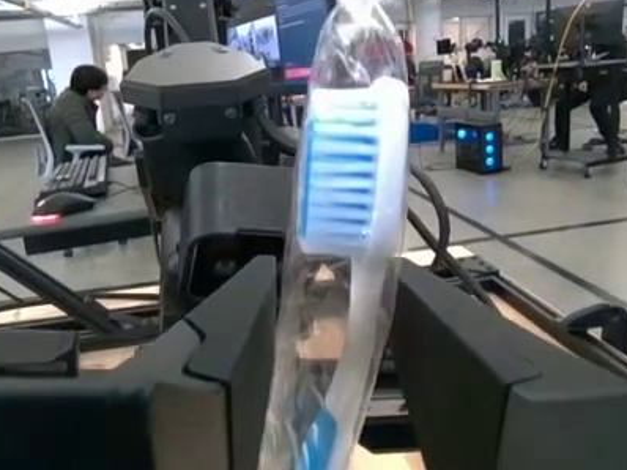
gripper-frame vertical shift to the toothbrush:
0.028 m up.
the toothbrush depth from viewpoint:
0.092 m.
the toothbrush lateral offset:
0.002 m right.
